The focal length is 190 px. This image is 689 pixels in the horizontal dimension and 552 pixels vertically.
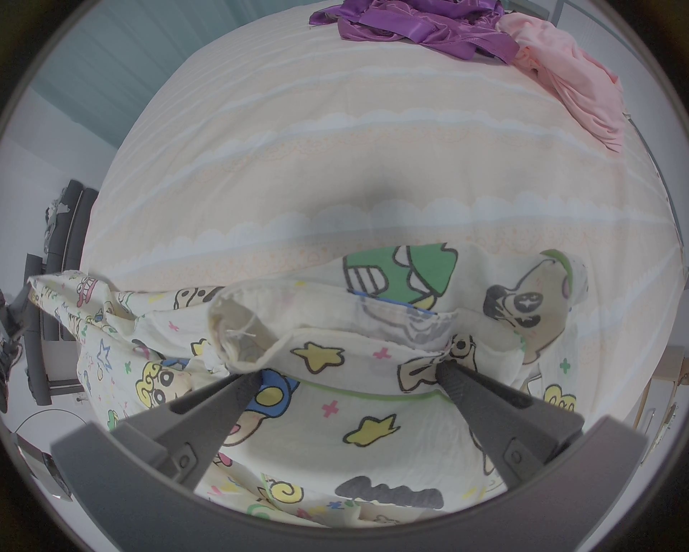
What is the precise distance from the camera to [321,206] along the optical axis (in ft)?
0.303

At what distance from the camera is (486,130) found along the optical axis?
0.283ft

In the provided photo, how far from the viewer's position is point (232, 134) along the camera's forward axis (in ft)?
0.379

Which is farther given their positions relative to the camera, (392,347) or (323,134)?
(323,134)

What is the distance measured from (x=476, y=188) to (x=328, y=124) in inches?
3.92

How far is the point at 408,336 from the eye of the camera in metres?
0.065

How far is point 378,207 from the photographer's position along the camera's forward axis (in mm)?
88

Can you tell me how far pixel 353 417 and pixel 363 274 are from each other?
6.5cm

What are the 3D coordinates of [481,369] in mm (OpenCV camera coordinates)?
(61, 41, 66)

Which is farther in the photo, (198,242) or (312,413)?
(198,242)

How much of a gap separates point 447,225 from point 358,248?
4.5 cm

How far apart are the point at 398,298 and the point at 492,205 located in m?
0.077

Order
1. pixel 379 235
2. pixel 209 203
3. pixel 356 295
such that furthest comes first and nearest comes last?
pixel 209 203 → pixel 379 235 → pixel 356 295

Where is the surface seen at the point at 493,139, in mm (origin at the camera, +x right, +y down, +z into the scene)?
(99, -91, 84)

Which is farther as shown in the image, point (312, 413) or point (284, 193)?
point (284, 193)

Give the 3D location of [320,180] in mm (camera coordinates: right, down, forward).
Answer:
(-13, -53, 95)

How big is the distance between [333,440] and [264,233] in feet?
0.363

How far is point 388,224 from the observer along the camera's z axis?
8.6 centimetres

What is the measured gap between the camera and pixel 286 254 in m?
0.091

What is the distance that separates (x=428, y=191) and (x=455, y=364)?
3.32 inches

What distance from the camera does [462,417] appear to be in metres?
0.066

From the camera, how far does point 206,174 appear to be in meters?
0.111

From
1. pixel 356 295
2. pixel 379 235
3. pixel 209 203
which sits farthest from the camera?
pixel 209 203
